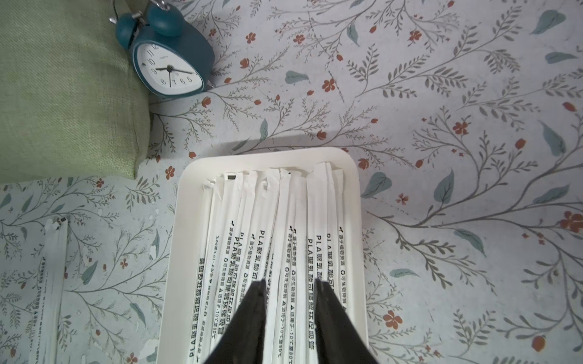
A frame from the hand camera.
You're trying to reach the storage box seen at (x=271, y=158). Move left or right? left
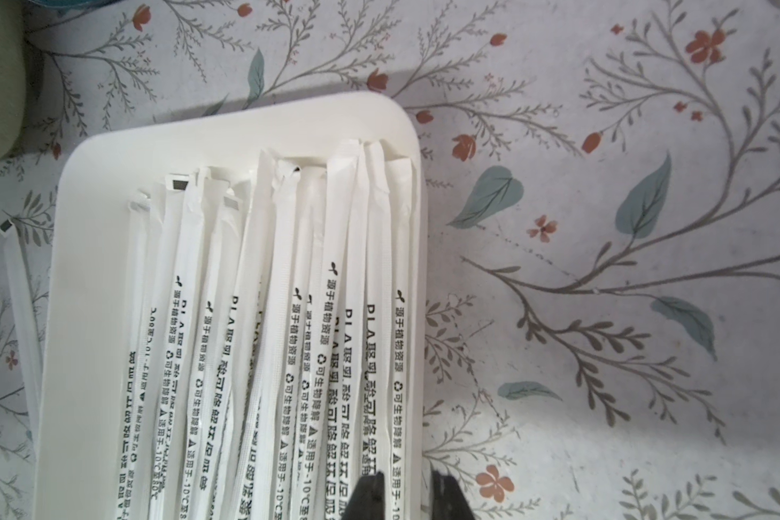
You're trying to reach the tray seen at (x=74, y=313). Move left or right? left
